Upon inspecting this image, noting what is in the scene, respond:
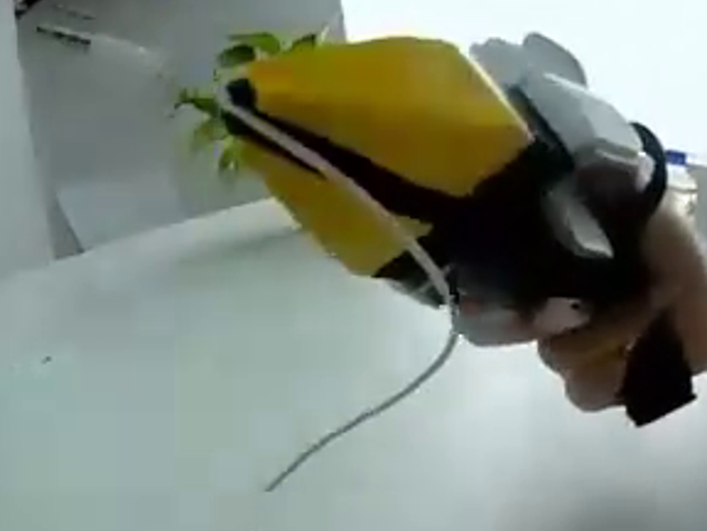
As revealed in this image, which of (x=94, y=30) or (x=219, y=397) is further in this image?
(x=94, y=30)

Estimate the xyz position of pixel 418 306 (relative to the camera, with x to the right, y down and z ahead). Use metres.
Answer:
(0.055, 0.033, 0.440)

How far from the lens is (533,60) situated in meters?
0.178

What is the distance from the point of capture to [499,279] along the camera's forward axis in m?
0.127

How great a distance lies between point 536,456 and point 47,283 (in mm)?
761

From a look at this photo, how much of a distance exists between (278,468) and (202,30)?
276.2cm

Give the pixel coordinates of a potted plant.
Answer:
(256, 50)

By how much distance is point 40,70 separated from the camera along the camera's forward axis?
9.873 ft

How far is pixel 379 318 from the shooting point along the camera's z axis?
1.367 feet

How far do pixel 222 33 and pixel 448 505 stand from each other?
272.8 centimetres

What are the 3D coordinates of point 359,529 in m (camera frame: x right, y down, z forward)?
(0.004, 0.099, 0.179)

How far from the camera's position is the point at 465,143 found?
0.086 metres

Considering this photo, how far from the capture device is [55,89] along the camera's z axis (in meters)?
2.999

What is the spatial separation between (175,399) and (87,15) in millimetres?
3373

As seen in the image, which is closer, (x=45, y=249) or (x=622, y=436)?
(x=622, y=436)

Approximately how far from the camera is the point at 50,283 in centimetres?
72.2

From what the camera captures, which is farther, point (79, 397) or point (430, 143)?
point (79, 397)

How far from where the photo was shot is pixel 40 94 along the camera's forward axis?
3.056m
